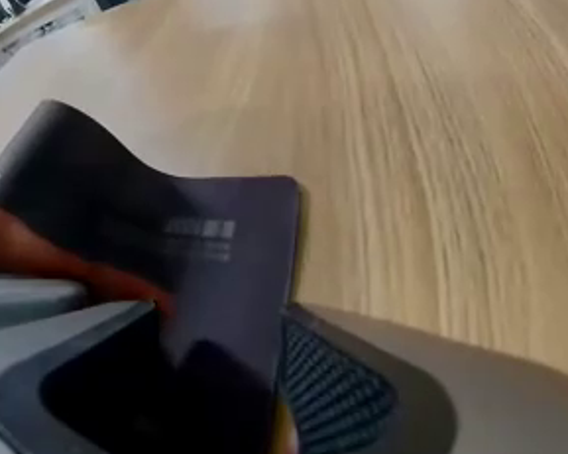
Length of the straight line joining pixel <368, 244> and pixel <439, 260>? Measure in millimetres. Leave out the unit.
29
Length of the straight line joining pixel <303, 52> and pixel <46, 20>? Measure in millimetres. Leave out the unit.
1195
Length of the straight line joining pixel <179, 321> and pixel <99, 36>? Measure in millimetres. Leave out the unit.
394
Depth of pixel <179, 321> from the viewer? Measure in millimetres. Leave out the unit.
134
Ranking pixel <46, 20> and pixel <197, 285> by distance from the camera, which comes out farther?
pixel <46, 20>
